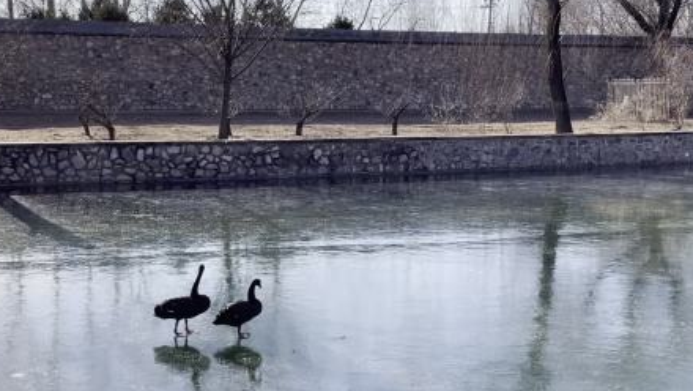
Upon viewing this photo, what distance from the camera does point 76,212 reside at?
41.7 feet

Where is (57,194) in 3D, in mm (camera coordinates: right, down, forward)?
(-4384, -12, 14434)

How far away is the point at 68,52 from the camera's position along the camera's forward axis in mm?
24974

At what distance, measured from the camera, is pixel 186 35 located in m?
25.0

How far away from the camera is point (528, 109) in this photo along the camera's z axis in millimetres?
29918

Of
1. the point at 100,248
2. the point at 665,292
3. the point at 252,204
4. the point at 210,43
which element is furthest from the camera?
the point at 210,43

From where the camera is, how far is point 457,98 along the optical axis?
28.7 metres

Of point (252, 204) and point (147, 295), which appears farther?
point (252, 204)

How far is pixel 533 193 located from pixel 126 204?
649 cm

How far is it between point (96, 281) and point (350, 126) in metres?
16.5

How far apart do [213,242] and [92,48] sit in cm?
1611

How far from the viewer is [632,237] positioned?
1149 cm

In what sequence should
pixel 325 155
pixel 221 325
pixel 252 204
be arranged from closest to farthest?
pixel 221 325, pixel 252 204, pixel 325 155

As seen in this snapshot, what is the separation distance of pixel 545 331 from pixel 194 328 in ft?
8.59

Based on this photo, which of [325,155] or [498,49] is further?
[498,49]

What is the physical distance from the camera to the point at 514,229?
11950mm

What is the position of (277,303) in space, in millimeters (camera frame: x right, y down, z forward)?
(-568, 893, 7936)

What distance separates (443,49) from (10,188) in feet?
54.9

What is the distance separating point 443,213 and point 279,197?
108 inches

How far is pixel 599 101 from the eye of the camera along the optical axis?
30.9 metres

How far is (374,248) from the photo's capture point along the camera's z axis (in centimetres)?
1051

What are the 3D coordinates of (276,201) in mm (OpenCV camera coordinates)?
(-1042, 82, 14231)

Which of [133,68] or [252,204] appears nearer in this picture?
[252,204]
